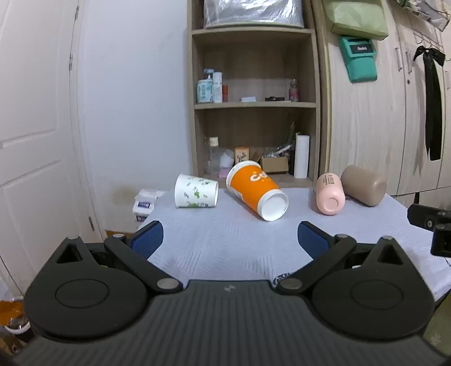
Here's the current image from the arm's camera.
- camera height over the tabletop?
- 0.202m
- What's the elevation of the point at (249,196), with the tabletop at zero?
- 0.038m
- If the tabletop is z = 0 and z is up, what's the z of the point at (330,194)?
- 0.048m
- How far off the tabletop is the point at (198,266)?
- 0.000m
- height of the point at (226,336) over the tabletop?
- 0.153m
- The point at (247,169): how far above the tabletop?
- 0.076m
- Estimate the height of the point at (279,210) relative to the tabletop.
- 0.018m
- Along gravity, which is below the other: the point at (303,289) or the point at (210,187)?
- the point at (210,187)
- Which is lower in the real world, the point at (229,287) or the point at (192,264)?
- the point at (192,264)
